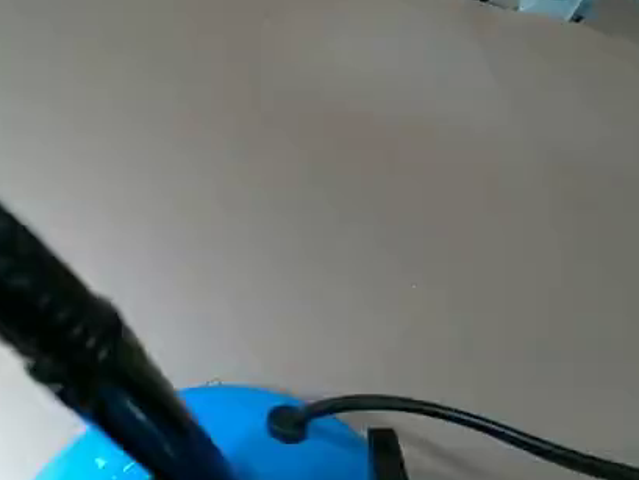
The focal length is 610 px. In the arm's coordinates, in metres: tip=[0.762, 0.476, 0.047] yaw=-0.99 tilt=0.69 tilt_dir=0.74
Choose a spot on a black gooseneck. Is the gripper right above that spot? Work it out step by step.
Black gooseneck: pixel (144, 396)
Where the gripper would land: (304, 468)
Gap right in the image ≈ -0.002 m
Gap up in the image ≈ -0.013 m (measured parallel to the ground, though from here the point appears above the landing spot)
Image right, in the arm's axes = (cos(yaw), sin(yaw)) = (cos(-0.99), sin(-0.99)) = (0.549, -0.836)
Image up, in the arm's axes = (-sin(yaw), cos(yaw)) = (0.836, 0.549)
Move = gap right · image right + gap up · image up = -0.002 · (0.549, -0.836) + (-0.013) · (0.836, 0.549) = (-0.012, -0.005) m
Goal = tip + move = (0.762, 0.476) + (-0.012, -0.005) = (0.750, 0.471) m
Distance to move = √((-0.012)² + (-0.005)²) = 0.013 m
Lined up (within 0.02 m)? 0.013 < 0.02, so yes
